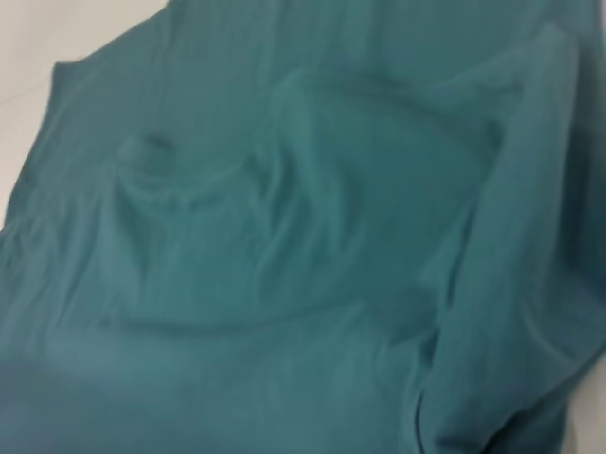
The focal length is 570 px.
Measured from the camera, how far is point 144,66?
0.522 metres

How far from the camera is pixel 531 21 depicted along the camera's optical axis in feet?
0.955

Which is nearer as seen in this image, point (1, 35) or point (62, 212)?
point (62, 212)

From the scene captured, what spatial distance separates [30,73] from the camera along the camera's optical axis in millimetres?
704

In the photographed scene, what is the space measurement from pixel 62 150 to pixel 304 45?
0.291 m

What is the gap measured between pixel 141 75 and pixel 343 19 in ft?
0.730

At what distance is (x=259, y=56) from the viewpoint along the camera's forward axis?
0.421 meters

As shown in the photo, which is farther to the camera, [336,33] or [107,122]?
[107,122]

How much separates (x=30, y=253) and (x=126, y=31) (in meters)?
0.236

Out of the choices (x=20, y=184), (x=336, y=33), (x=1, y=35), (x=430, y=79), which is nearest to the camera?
(x=430, y=79)

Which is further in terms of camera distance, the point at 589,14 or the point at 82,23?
the point at 82,23

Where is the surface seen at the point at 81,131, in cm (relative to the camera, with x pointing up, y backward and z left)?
(9.2, -54.6, 21.4)

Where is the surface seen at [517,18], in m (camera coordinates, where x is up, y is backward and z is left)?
(0.108, -0.297, -0.107)

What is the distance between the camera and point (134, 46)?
0.547m

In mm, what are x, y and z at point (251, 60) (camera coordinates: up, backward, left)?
(125, -426, 42)

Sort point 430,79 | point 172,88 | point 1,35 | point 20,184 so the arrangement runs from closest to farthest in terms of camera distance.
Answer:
point 430,79 < point 172,88 < point 20,184 < point 1,35

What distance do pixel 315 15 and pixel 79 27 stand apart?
38.7cm

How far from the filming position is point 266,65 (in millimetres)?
412

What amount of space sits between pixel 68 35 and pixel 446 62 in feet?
1.712

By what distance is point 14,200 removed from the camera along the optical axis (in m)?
0.571

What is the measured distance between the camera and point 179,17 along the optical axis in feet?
1.690

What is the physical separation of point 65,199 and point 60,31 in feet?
0.969

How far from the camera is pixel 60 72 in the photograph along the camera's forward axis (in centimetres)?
63.3
